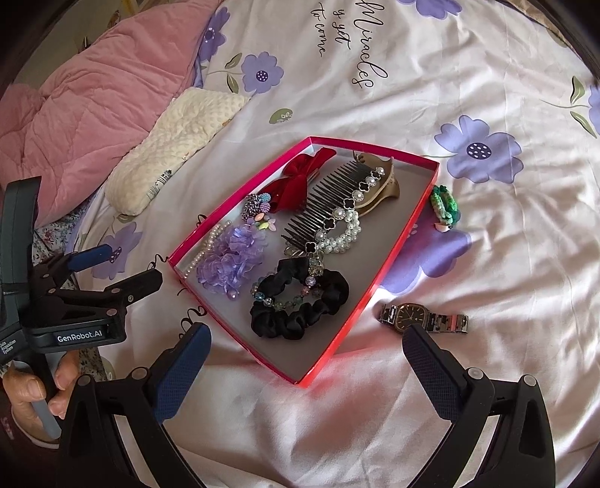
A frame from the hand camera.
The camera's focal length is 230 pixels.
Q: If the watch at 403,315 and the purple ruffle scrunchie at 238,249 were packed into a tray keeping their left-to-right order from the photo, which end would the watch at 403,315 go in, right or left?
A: right
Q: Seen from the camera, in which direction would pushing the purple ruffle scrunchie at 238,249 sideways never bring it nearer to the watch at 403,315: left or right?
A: left
